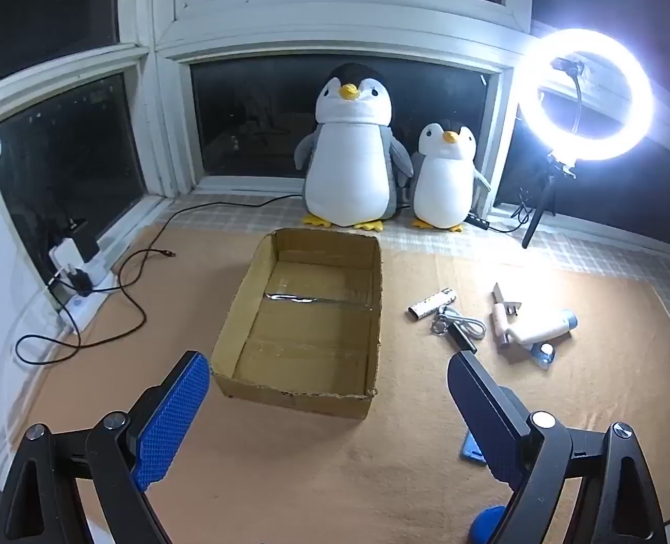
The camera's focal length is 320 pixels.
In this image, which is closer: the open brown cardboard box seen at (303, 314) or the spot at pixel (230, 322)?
the spot at pixel (230, 322)
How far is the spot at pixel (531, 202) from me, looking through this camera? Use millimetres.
576 millimeters
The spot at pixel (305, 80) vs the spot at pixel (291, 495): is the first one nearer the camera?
no
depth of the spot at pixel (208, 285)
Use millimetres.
471 millimeters
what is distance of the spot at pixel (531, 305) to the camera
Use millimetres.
453 millimeters
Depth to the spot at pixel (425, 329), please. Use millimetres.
421 millimeters
